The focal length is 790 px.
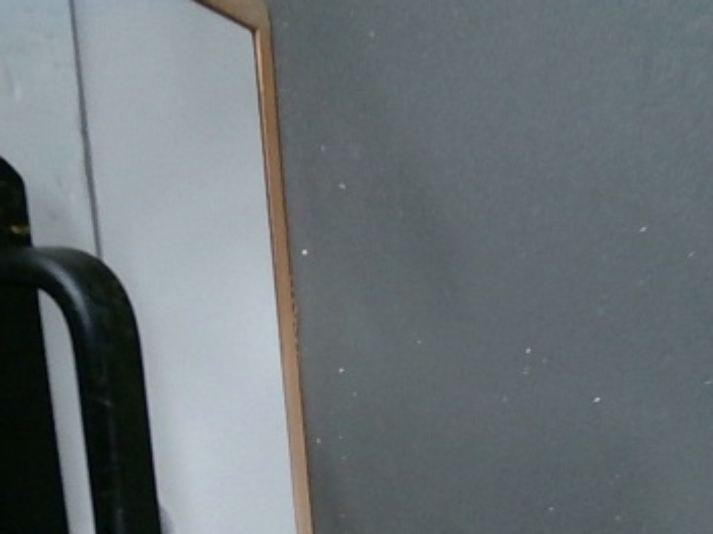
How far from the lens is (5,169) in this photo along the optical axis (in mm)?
164

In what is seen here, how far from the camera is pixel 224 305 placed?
0.830ft

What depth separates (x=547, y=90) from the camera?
0.274m

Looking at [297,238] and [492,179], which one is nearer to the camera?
[492,179]

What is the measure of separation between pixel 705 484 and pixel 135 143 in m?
0.213

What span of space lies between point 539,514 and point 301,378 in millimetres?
104

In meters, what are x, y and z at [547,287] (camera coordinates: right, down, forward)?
(0.067, 0.008, 0.277)

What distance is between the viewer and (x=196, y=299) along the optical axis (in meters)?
0.234

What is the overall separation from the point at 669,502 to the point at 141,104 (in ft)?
0.703

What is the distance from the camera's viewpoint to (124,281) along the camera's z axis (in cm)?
20.1

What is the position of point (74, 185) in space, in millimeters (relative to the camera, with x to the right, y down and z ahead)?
(-67, -19, 188)

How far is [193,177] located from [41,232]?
0.232ft

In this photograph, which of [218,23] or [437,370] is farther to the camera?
[437,370]

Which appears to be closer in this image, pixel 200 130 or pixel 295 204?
pixel 200 130

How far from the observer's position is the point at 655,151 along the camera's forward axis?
0.867ft

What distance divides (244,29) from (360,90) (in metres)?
0.046

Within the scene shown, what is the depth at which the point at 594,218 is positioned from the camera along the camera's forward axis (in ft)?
0.889

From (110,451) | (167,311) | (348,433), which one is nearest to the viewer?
(110,451)

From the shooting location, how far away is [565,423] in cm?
27.6

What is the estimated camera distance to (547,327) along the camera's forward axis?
27.7 centimetres

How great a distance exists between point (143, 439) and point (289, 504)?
0.154 m

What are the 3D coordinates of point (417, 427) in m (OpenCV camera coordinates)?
(0.023, 0.061, 0.293)

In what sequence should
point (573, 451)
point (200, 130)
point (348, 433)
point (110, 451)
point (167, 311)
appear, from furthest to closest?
point (348, 433), point (573, 451), point (200, 130), point (167, 311), point (110, 451)
